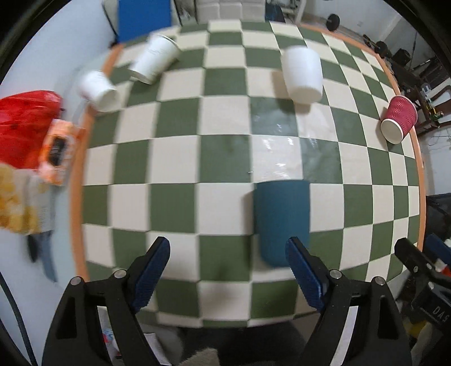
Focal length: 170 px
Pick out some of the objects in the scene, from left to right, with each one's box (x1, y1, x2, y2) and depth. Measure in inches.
white cup: [129, 34, 180, 84], 8.7 in
white cup: [281, 46, 323, 104], 8.1 in

